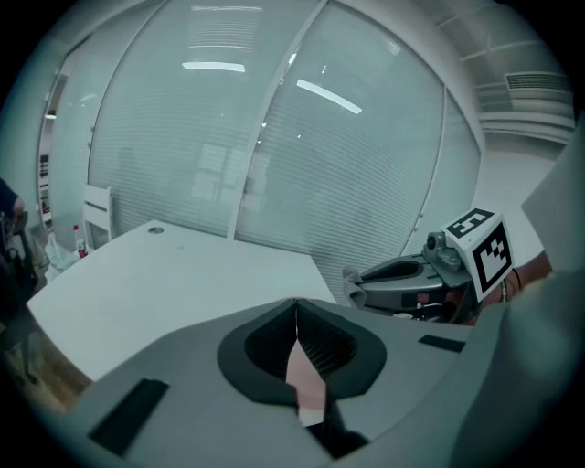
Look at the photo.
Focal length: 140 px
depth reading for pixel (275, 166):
0.53m
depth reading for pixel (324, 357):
0.07m
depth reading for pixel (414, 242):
0.82m
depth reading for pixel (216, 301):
0.28m
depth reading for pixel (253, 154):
0.50m
